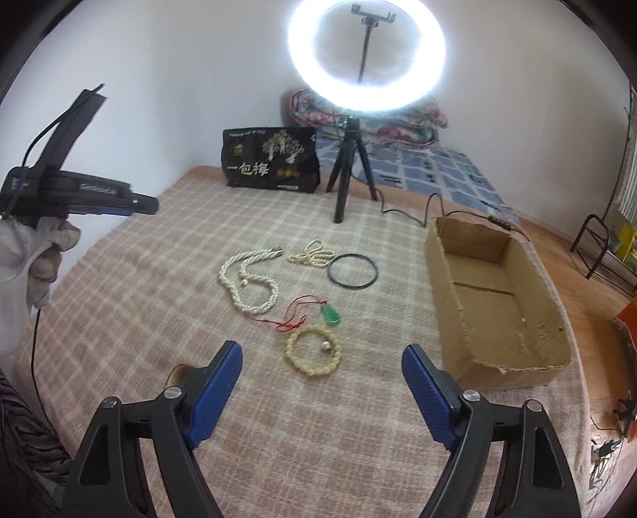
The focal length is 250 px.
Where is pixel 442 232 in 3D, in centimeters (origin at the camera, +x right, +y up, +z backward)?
(20.0, 7.2, -36.3)

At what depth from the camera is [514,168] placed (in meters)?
1.171

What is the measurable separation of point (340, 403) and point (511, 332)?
250 mm

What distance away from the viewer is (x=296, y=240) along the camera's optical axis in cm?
39.3

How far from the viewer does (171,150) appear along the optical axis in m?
0.521

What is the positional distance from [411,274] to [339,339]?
0.157 m

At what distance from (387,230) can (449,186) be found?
463 mm

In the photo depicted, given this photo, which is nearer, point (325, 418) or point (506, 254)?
point (325, 418)

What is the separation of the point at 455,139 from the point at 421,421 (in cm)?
166.9

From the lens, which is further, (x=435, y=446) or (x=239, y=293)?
(x=239, y=293)

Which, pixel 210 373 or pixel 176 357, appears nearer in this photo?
pixel 210 373

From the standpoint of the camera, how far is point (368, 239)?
0.401 metres

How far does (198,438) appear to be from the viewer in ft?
0.189

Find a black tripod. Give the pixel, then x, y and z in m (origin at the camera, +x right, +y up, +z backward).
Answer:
(344, 175), at (0.044, 0.187, -0.426)

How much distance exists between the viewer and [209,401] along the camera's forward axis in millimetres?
71

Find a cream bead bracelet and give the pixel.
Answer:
(313,353)

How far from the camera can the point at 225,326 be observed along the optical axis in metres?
0.266

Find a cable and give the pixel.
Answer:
(400, 211)

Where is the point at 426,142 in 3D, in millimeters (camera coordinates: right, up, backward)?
(502, 634, -959)

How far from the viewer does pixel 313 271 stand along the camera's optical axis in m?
0.341

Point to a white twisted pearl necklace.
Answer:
[249, 281]

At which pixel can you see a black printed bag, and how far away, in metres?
(273, 161), 0.502 metres

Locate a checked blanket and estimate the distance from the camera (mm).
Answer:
(167, 303), 284 mm
